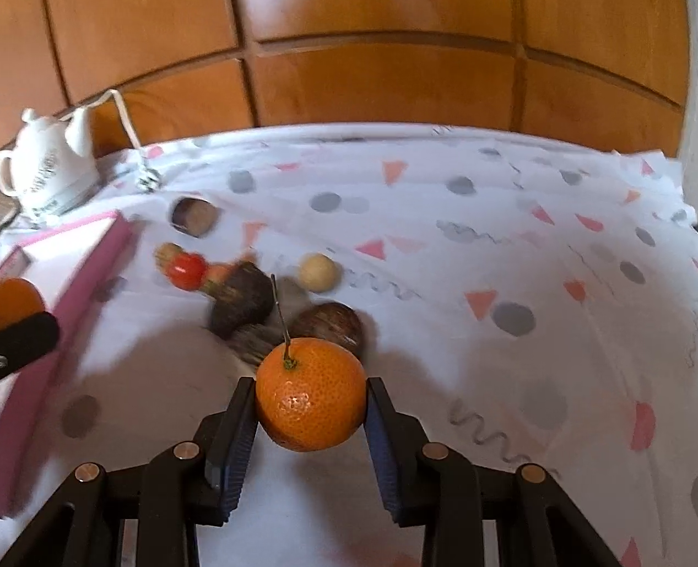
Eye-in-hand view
**Tell me: the point at <169, 437> or the point at <151, 339>, which is nearer the camera?**
point at <169, 437>

**What distance is the point at <502, 335> from the camera at, in metres? Just the number.**
0.192

**Can you see whether the point at <526, 241> or the point at <107, 485> is farther from the camera?**
point at <526, 241>

**Let me know the depth of the point at <176, 313>. In metres, please. Just the number.**
0.211

**Could you tell me how far apart the point at <526, 241> and the point at <176, 313> really are, in metres? Just the number.**
0.288

**How far away from the viewer does the point at <152, 189> sit, in metres? Just the number.**
0.388

**How far is the point at <151, 339> from the point at <152, 189>, in metres? Just the number.**
0.288

